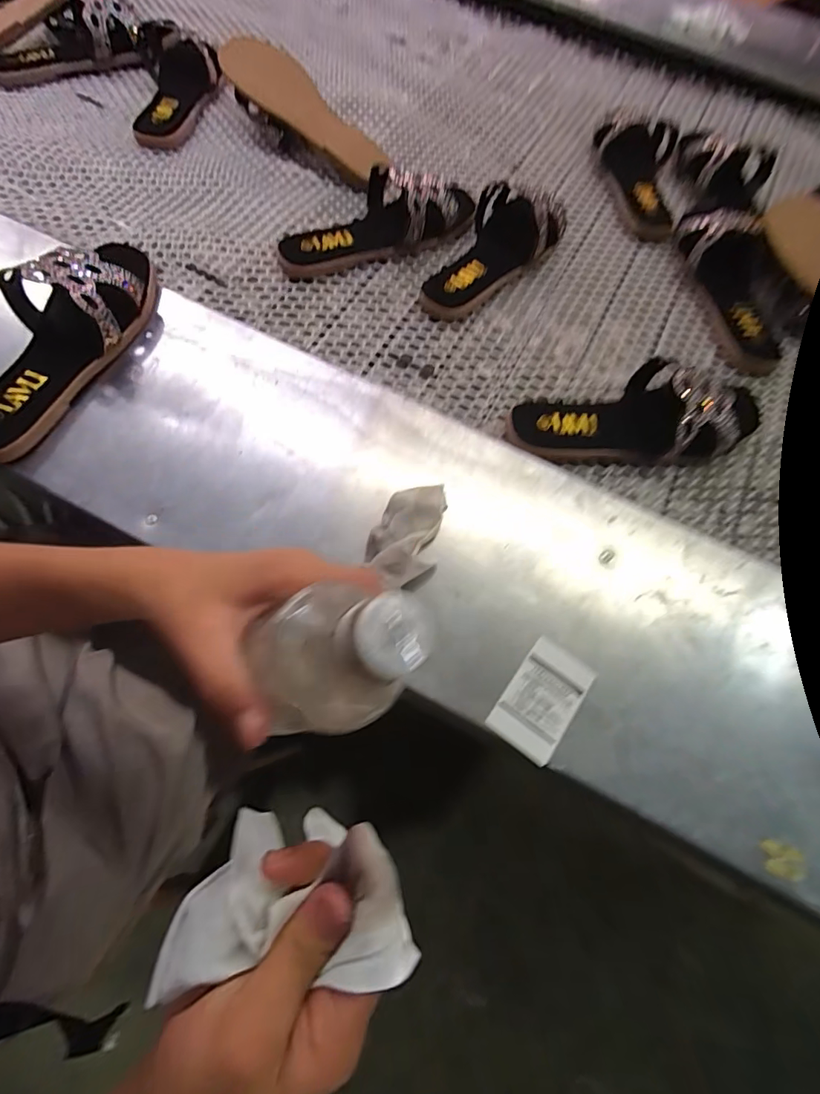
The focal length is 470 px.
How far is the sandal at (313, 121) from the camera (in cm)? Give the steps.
Endpoints: (224, 42), (378, 165)
Actual size ~ 25.1 cm
Apparent size = sqrt((378 - 224)**2 + (165 - 42)**2) = 197 px
Depth = focal length * actual size / apparent size = 470 * 25.1 / 197 = 59.9 cm
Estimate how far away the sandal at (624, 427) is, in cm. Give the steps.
Endpoints: (510, 412), (760, 412)
Actual size ~ 23.8 cm
Apparent size = 760 - 510 = 250 px
Depth = focal length * actual size / apparent size = 470 * 23.8 / 250 = 44.7 cm
